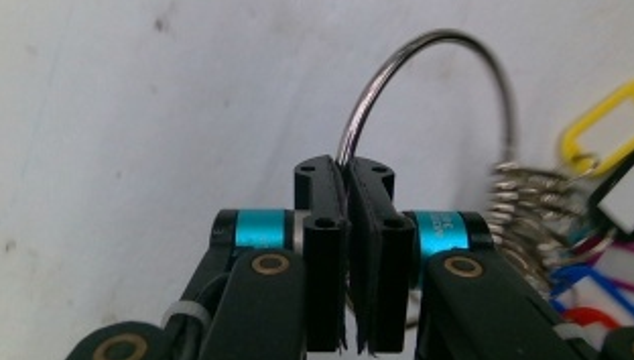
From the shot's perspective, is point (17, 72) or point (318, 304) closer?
point (318, 304)

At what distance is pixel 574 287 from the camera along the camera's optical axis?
0.183m

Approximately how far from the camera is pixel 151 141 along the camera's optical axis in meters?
0.183

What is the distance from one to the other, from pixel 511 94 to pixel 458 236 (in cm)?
12.6

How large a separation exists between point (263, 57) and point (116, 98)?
0.212 feet

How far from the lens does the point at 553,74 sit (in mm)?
181

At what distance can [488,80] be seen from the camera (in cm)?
18.1

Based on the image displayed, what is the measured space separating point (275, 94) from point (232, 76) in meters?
0.020

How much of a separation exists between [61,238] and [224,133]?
0.275 ft

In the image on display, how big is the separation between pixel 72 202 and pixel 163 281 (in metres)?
0.052

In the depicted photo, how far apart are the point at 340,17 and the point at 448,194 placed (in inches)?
3.34

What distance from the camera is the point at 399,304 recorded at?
7.8cm

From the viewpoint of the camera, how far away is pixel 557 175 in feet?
0.586

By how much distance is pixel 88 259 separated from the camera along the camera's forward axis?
0.184 meters

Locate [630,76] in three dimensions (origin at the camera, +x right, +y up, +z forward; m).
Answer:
(0.126, 0.042, 0.181)

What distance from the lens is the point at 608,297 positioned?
0.598 ft

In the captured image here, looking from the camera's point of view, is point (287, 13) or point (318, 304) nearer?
point (318, 304)

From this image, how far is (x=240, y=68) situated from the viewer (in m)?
0.182

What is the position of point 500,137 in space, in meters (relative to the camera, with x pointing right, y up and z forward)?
(0.074, 0.017, 0.182)

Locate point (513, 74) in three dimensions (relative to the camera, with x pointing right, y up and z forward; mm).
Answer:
(79, 43, 181)
